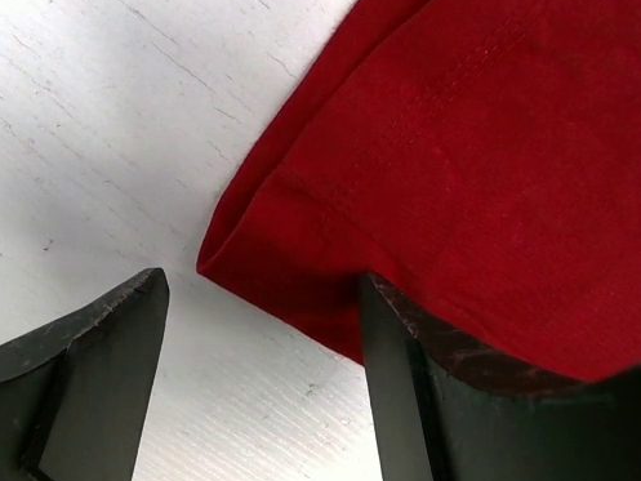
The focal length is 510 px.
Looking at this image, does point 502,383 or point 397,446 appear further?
point 397,446

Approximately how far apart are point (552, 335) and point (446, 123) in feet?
0.247

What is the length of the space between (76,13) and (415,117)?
9.8 centimetres

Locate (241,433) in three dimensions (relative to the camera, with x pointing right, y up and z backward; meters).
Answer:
(-0.028, -0.068, -0.177)

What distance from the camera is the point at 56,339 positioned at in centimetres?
8.8

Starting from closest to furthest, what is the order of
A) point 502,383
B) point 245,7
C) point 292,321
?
point 502,383 < point 245,7 < point 292,321

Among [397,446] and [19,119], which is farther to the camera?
[19,119]

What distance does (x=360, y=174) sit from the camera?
14.6 centimetres

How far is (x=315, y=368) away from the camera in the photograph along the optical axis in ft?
0.552

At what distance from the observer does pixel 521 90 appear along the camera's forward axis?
5.46 inches

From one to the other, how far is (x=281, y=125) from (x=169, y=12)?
43mm

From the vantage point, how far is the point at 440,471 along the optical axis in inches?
2.97

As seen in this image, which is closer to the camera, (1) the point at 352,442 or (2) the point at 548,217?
(2) the point at 548,217

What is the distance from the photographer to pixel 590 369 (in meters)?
0.167

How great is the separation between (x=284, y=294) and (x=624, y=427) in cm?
12.1

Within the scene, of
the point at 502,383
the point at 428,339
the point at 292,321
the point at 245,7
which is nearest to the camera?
the point at 502,383

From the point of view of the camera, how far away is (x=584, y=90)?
13.9 cm

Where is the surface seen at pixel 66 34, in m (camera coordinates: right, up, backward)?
(-0.071, 0.058, -0.134)

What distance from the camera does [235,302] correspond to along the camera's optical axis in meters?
0.161

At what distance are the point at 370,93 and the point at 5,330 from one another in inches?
5.63

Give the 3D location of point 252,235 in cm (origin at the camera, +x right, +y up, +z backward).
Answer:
(-2.1, 0.2, -15.0)

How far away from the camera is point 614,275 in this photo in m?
0.157
